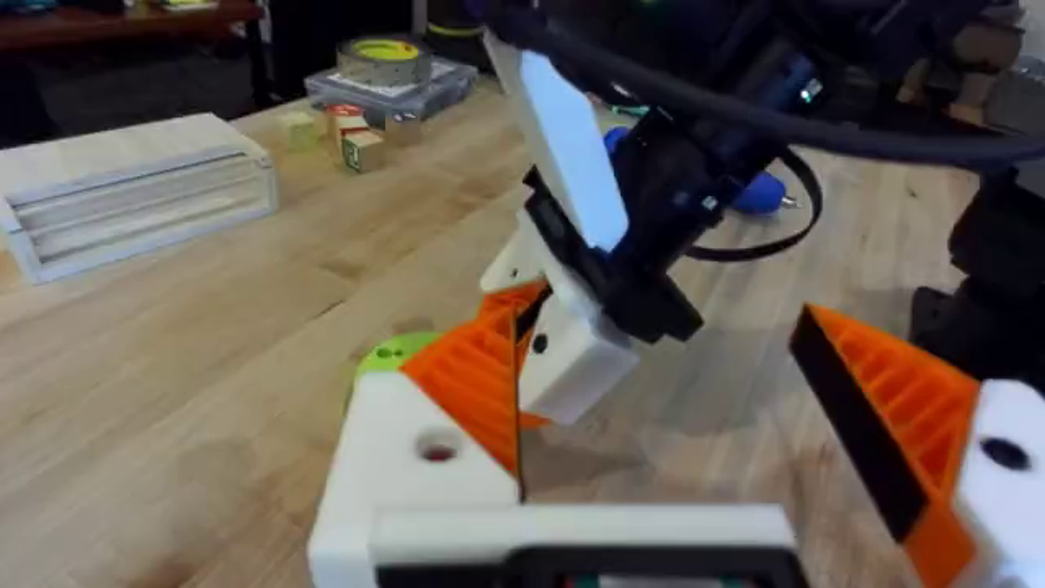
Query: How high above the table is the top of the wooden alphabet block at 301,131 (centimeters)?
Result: 3.0 cm
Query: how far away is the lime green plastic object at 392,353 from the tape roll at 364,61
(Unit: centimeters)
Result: 45.5 cm
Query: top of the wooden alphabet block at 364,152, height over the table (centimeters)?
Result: 3.1 cm
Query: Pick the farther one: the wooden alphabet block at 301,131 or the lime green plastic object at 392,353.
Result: the wooden alphabet block
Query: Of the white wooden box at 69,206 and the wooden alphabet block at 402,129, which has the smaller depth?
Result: the white wooden box
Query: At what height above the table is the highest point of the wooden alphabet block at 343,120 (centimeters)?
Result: 3.2 cm
